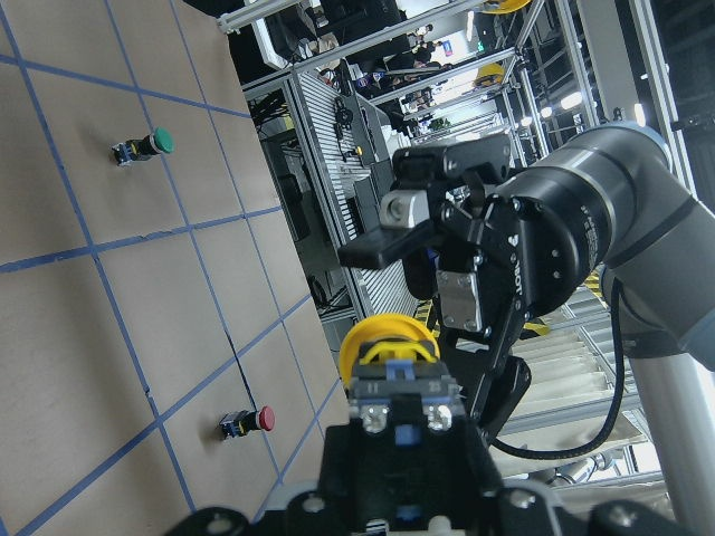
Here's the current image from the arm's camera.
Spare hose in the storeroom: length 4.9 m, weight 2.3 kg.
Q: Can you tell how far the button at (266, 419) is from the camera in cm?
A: 80.2
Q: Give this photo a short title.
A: Robot Gripper at a Gridded Work Surface
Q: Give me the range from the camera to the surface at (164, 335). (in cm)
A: 74.5
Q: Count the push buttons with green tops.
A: One
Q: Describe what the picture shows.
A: A gripper camera looks over a tan surface marked with a blue grid, where push buttons lie, with a robot arm and a cluttered workshop beyond.
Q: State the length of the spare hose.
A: 4.9 m
